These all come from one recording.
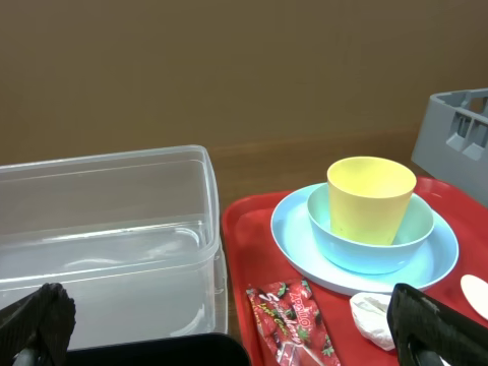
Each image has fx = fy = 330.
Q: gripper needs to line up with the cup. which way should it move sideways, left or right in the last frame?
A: right
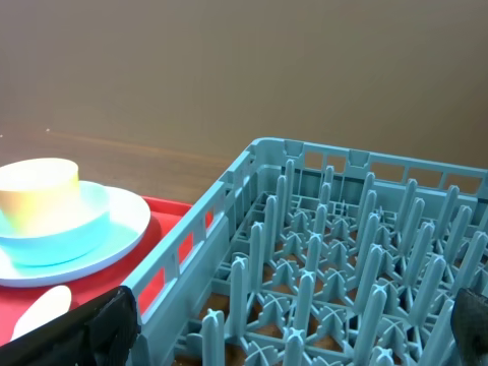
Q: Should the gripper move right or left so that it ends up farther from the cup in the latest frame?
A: right
